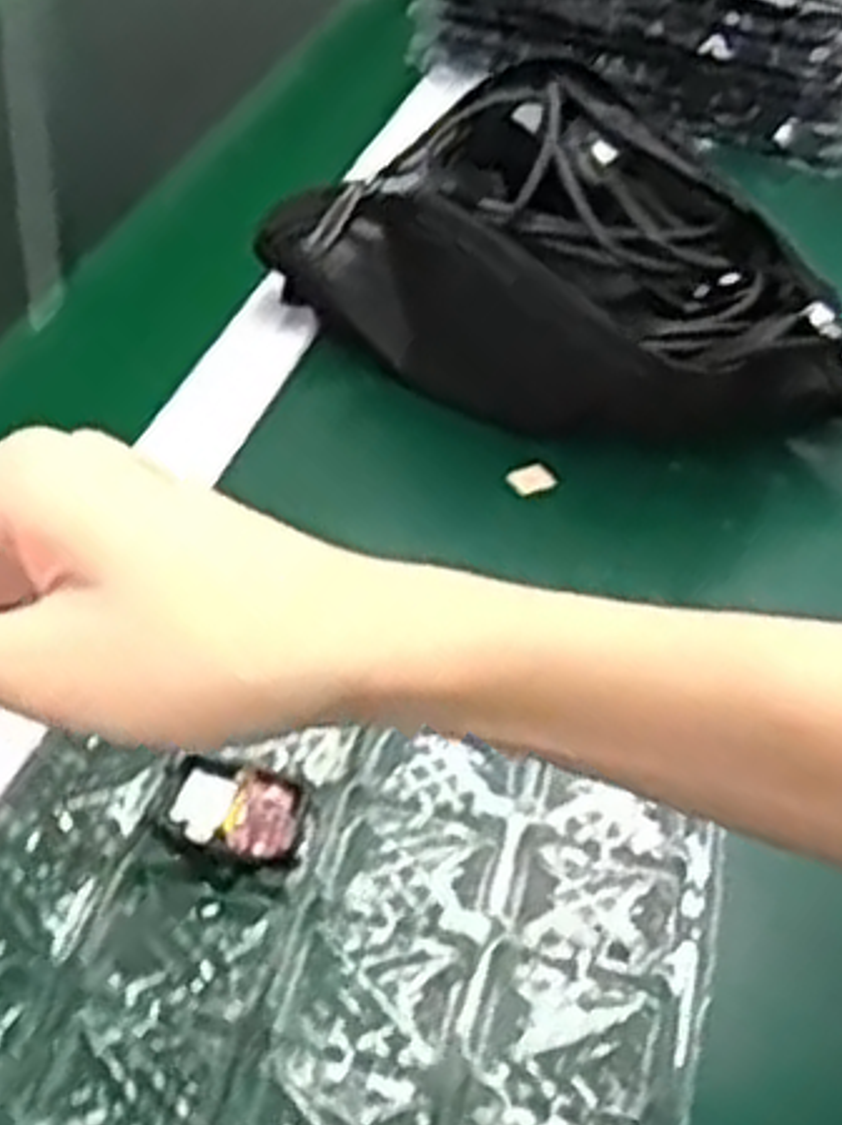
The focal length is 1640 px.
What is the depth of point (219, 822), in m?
0.502
